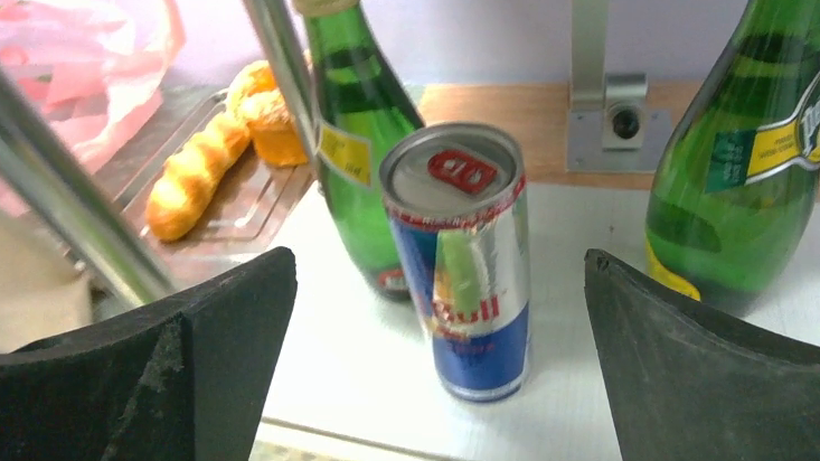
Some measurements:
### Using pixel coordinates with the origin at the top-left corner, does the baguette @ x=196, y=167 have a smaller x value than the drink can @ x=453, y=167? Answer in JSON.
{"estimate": "yes"}

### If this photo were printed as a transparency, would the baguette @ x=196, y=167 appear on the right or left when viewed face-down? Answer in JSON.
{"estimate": "right"}

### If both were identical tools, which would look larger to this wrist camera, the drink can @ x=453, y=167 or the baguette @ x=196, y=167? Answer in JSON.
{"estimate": "the drink can"}

